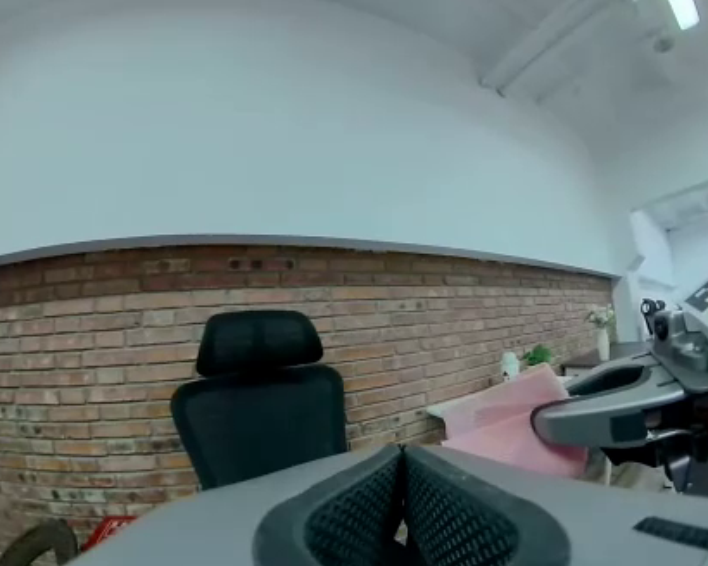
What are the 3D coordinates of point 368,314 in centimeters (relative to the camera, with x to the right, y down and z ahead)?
(5.9, 13.2, 108.2)

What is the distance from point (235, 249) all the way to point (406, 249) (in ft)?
2.25

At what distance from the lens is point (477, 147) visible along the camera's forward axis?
4.545ft

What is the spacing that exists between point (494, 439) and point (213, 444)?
786 mm

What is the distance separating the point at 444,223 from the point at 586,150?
2885mm

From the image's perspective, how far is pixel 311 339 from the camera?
0.82 m

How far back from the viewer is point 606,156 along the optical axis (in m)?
2.15

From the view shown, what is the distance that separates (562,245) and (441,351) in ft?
4.31

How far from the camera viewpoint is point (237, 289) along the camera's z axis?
0.94 metres

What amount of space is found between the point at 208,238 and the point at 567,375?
224.9cm

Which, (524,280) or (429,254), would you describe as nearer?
(429,254)

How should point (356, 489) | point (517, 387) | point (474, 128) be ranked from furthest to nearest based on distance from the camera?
point (474, 128)
point (517, 387)
point (356, 489)

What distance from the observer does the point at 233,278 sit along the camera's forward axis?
94.6 cm

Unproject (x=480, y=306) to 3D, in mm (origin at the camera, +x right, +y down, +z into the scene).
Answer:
(688, 117, 1308)

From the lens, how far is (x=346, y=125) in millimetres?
1094

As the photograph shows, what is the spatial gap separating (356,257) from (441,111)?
1.04 metres

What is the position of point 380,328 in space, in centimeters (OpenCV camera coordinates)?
(11.0, 19.2, 108.3)

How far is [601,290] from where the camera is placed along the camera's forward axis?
2007mm

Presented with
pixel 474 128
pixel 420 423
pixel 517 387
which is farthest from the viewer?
pixel 474 128

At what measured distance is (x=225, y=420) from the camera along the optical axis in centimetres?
68.7

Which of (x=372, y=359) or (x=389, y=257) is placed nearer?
(x=372, y=359)

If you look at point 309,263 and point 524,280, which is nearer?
point 309,263

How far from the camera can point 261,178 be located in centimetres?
91.6
